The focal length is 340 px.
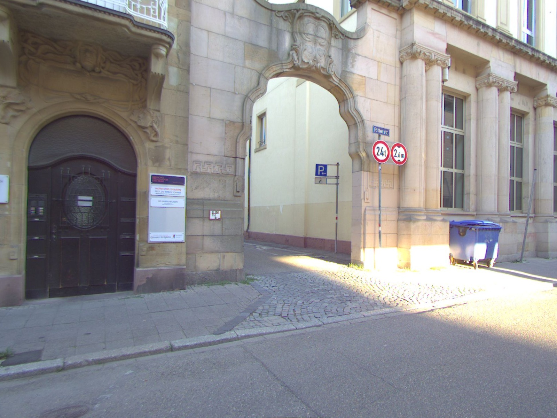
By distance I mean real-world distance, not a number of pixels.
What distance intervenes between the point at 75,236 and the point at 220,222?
8.34ft

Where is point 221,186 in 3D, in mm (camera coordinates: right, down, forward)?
(-1181, -449, 7269)

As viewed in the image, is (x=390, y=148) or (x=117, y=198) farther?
(x=390, y=148)

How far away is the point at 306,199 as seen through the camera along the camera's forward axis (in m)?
13.8

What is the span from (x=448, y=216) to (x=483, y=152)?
98.5 inches

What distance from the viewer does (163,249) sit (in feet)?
20.7

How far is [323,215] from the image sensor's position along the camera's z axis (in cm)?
1272

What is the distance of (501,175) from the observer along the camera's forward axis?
1135 centimetres

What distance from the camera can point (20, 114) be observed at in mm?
5439

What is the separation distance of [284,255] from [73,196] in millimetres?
6229

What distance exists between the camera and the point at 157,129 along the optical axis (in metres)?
6.29

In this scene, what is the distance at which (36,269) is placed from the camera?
5767 millimetres

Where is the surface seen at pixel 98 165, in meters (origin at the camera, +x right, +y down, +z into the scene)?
(-3.15, -0.73, 6.19)

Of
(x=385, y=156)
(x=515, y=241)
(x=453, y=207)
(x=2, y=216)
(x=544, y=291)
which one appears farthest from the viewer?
(x=515, y=241)

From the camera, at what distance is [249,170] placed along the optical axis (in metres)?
19.1

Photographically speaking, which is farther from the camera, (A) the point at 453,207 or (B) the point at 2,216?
(A) the point at 453,207

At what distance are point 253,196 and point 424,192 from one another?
34.5 ft

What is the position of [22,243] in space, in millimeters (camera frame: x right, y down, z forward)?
(-4070, 525, 5673)

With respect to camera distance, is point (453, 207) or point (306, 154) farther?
point (306, 154)

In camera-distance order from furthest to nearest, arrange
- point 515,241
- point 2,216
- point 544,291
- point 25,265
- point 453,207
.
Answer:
point 515,241 > point 453,207 > point 544,291 > point 25,265 > point 2,216

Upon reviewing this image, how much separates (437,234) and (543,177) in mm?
6783

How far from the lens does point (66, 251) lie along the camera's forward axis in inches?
235

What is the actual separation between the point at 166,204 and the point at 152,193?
0.31 metres
